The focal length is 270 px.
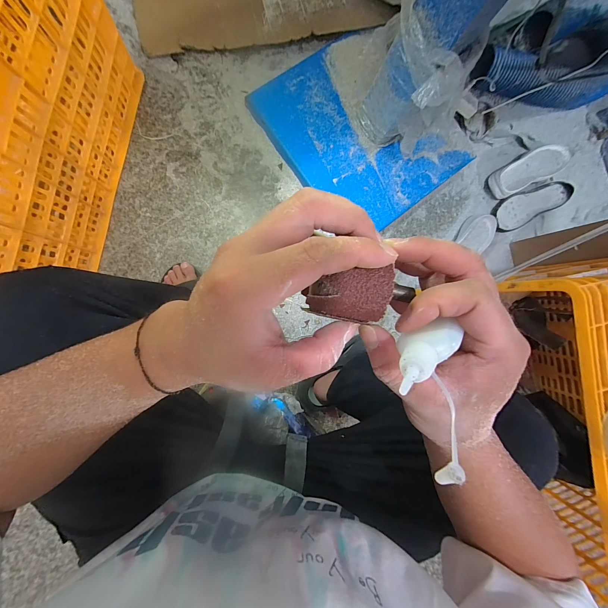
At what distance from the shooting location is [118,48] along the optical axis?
59.8 centimetres

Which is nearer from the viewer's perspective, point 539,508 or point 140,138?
point 539,508

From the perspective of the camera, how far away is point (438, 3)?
17.68 inches

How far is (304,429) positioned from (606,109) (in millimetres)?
1415

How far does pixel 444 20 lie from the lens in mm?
457

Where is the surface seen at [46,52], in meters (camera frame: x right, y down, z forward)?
(-0.414, -0.405, 0.439)

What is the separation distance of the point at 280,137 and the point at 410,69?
34.4 cm

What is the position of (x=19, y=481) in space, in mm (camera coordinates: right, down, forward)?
(-187, 117, 179)

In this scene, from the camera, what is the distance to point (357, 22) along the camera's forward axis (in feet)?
2.532

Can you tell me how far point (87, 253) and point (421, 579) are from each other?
0.859m

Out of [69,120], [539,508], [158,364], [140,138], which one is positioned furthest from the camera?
[140,138]

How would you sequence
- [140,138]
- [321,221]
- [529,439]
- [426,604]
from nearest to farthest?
1. [321,221]
2. [426,604]
3. [529,439]
4. [140,138]

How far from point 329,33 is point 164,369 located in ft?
3.330

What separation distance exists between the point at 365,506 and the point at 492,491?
0.195 metres

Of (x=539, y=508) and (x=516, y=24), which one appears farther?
(x=516, y=24)

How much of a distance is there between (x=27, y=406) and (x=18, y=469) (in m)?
0.042

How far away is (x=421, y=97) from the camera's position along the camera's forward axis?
1.746ft

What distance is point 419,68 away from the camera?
52.4cm

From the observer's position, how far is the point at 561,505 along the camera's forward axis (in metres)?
0.756

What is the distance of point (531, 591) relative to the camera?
20.8 cm

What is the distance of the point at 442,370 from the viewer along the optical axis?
0.157 m

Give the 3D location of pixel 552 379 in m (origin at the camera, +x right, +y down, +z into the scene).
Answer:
(0.776, 0.236, 0.852)

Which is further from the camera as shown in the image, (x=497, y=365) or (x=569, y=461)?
(x=569, y=461)
